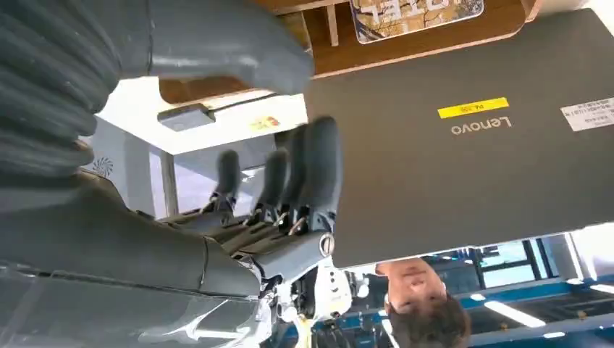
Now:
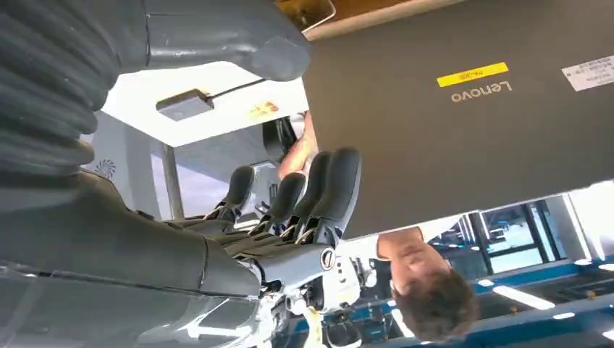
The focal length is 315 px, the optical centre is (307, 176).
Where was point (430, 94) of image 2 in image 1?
[430, 125]
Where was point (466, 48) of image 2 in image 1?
[469, 80]
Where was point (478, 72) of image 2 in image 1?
[479, 106]
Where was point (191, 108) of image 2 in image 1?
[192, 120]
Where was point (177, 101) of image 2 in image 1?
[178, 113]
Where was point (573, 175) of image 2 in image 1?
[568, 216]
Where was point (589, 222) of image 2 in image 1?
[582, 242]
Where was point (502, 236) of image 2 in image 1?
[496, 251]
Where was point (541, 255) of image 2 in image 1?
[533, 272]
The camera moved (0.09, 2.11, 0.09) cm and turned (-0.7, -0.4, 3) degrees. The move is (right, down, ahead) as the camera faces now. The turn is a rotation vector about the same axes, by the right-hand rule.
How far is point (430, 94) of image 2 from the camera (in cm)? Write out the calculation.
Match in image 1: (430, 125)
Lens distortion: small
Without the rotation = (430, 125) rotated by (0.7, 0.4, -3) degrees = (430, 114)
Disparity in y = 114 - 94 = 20 px
Pixels from centre = 114 - 176 = -62 px
Depth = (focal length * move down - pixels from centre * move ahead) / disparity = (315 * 2.11 - (-62) * 0.09) / 20 = (664.65 - (-5.58)) / 20 = 670.23 / 20 = 33.5 cm
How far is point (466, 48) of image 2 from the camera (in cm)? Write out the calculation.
Match in image 1: (469, 80)
Lens distortion: small
Without the rotation = (469, 80) rotated by (0.7, 0.4, -3) degrees = (467, 67)
Disparity in y = 67 - 48 = 19 px
Pixels from centre = 67 - 176 = -109 px
Depth = (focal length * move down - pixels from centre * move ahead) / disparity = (315 * 2.11 - (-109) * 0.09) / 19 = (664.65 - (-9.81)) / 19 = 674.46 / 19 = 35.5 cm
